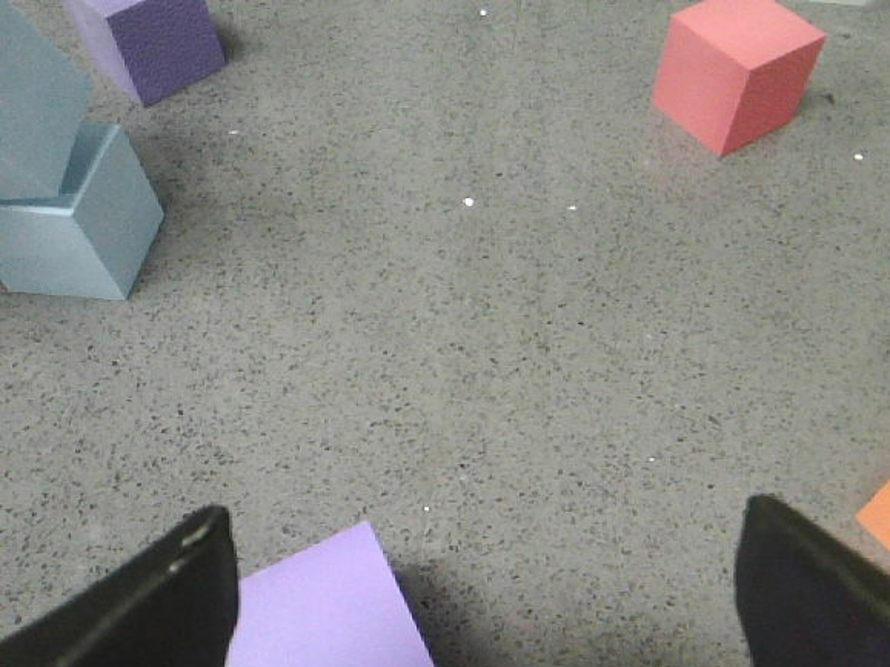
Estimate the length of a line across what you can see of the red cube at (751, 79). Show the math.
Actual size ≈ 8.6 cm
Edges: (666, 45), (799, 99)
Size in pixels = √((799 − 666)² + (99 − 45)²) = 144 px
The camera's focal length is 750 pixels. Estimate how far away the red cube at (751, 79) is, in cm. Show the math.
Distance from the camera = focal length × actual size ÷ size in pixels = 750 × 8.6 ÷ 144 = 44.8 cm
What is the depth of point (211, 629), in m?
0.105
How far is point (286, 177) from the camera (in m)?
0.434
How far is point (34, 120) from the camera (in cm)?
30.7
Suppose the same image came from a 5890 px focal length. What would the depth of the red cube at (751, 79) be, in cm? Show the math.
Distance from the camera = focal length × actual size ÷ size in pixels = 5890 × 8.6 ÷ 144 = 351.8 cm
